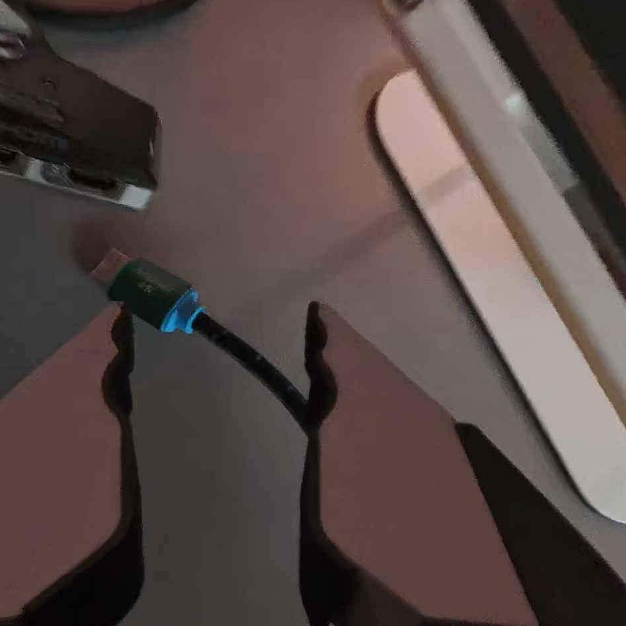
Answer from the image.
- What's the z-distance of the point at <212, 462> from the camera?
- 184 mm, roughly.
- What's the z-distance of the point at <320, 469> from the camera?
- 83 mm, roughly.
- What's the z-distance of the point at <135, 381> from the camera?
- 181 mm, roughly.
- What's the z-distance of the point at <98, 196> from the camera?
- 145 mm, roughly.
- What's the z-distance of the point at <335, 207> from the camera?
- 239 mm, roughly.
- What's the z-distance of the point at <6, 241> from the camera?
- 176 mm, roughly.
